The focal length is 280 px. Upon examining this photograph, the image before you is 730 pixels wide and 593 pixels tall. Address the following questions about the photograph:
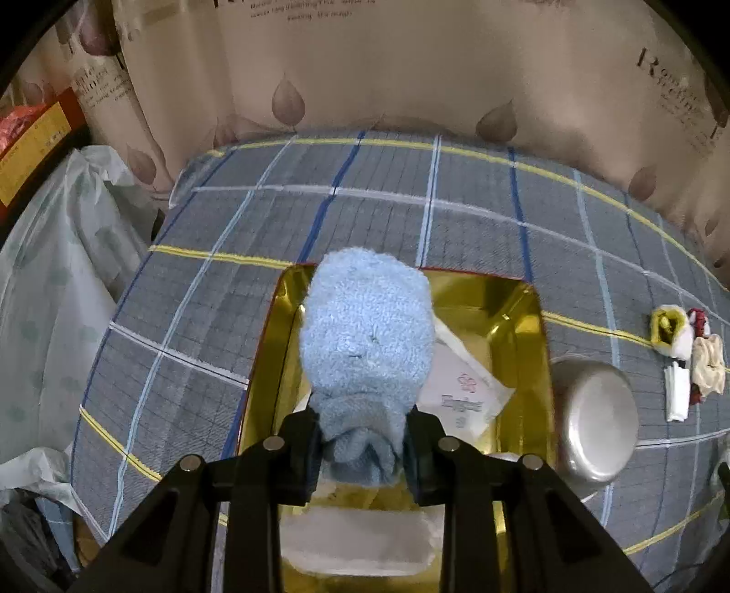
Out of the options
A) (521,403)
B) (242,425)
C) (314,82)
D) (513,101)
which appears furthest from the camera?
(314,82)

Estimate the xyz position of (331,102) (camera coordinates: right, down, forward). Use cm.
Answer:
(-4.0, -29.1, 30.2)

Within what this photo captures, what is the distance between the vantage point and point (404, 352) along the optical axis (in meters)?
0.11

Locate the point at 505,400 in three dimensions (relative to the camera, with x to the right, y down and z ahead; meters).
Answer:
(0.098, 0.058, 0.165)

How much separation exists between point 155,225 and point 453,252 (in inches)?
31.74

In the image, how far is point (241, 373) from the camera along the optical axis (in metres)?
0.20

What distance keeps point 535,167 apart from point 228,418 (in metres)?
0.44

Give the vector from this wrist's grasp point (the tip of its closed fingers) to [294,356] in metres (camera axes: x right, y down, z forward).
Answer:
(-0.047, -0.004, 0.067)

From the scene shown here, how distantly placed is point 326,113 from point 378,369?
0.38 metres

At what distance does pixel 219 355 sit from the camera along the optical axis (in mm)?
207

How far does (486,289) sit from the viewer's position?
0.597ft

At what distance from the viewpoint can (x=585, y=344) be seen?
7.46 inches

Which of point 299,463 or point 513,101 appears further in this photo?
point 513,101

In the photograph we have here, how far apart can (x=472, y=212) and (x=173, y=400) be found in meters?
0.33

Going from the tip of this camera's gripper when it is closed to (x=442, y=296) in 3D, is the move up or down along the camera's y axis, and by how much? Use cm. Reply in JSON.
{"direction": "up", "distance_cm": 4.8}

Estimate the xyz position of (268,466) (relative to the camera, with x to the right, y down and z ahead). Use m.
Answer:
(-0.025, 0.042, 0.067)

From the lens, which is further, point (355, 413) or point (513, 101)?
point (513, 101)

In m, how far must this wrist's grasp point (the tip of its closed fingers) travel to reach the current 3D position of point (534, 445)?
0.12

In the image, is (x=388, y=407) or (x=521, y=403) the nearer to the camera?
(x=388, y=407)

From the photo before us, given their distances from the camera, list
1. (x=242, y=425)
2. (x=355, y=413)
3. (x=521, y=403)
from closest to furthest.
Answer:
(x=355, y=413) < (x=242, y=425) < (x=521, y=403)

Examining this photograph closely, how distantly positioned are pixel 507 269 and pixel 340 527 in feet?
0.77

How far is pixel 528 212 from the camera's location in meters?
0.26

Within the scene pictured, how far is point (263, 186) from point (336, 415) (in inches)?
11.94

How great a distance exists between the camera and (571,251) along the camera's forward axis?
23.4 cm

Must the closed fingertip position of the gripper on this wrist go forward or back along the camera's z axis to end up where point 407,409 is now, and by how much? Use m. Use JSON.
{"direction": "back", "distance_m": 0.028}

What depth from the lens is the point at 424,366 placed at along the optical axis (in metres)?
0.11

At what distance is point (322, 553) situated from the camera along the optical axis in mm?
86
